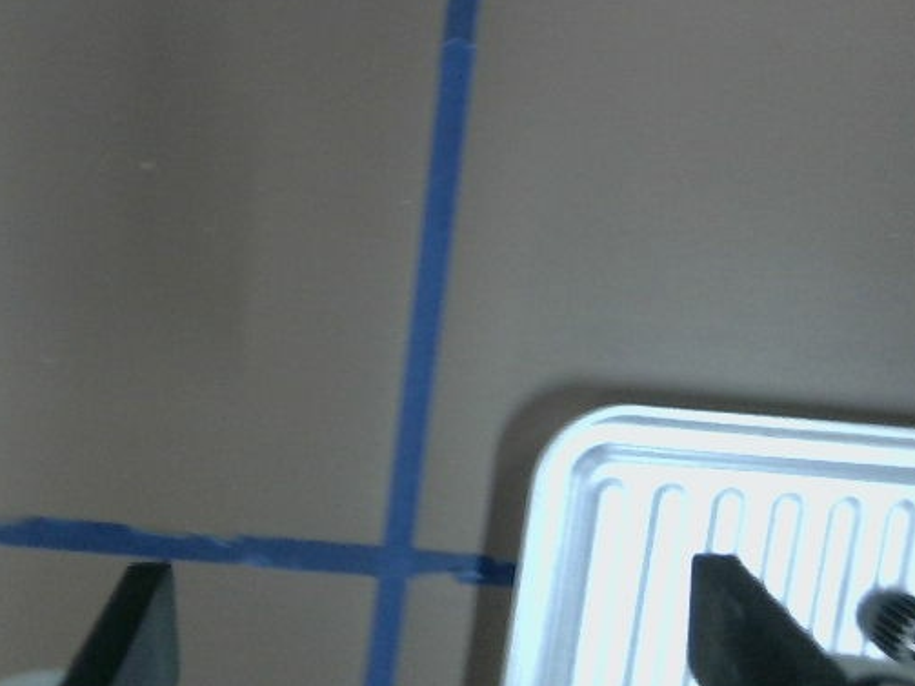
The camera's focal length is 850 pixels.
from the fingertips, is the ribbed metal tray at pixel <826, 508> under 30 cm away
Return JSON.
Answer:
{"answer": true}
